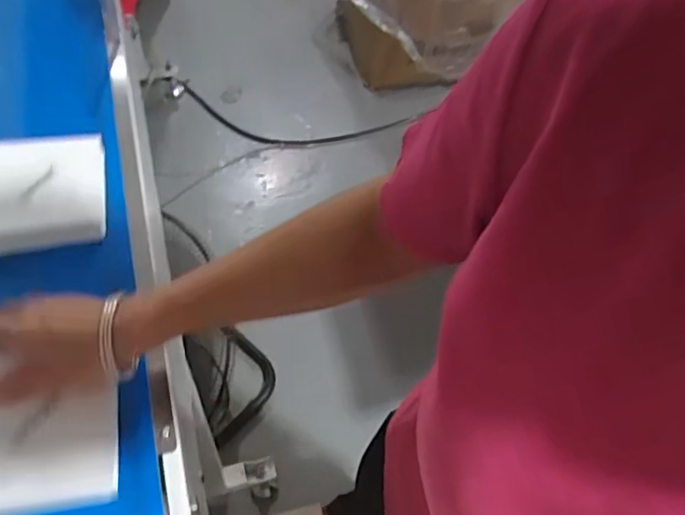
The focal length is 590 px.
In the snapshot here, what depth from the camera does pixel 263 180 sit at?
1703mm

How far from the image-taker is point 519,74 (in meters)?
0.229

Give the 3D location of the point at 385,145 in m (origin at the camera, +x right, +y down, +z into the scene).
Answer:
(0.142, -0.371, 1.957)

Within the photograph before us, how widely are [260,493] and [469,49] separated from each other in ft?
4.405

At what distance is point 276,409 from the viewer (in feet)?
4.581

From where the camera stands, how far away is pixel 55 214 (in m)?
0.557

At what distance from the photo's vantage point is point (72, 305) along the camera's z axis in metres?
0.440

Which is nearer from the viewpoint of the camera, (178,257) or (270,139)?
(178,257)

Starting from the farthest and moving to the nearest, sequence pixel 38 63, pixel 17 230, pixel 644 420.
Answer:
pixel 38 63
pixel 17 230
pixel 644 420

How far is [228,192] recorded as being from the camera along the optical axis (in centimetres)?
171.0

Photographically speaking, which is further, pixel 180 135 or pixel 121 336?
pixel 180 135

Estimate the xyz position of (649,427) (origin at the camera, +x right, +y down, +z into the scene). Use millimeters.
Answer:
(96, 53, 194)

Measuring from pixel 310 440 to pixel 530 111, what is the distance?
129.2cm

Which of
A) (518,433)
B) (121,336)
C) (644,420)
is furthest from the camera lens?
(121,336)

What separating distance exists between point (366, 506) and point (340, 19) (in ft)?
6.061

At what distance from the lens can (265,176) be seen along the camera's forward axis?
175.0cm

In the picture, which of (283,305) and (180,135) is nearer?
(283,305)

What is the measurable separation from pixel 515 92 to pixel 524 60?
0.012 metres

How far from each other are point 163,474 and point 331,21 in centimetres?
214.0

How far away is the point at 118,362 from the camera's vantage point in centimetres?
43.5

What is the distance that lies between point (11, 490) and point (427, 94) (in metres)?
1.819

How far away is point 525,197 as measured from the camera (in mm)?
221

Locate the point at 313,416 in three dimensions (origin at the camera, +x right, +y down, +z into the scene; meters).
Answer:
(-0.071, 0.378, 1.416)
